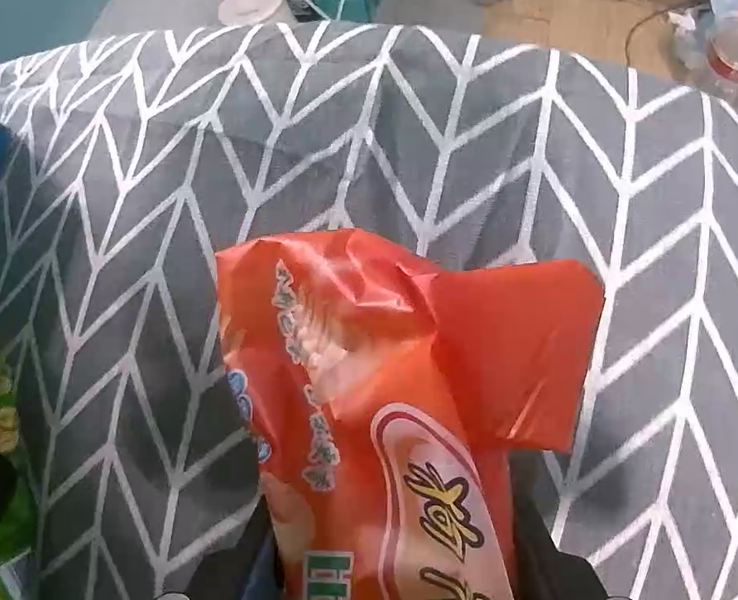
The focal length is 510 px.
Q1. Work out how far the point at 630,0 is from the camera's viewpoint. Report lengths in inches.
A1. 37.0

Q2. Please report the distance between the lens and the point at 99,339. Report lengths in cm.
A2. 15.1

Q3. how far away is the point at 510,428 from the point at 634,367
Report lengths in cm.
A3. 6.0

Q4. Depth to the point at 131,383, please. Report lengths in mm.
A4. 145

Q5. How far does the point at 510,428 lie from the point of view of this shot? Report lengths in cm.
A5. 8.2

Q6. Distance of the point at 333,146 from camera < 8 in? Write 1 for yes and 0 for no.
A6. 1

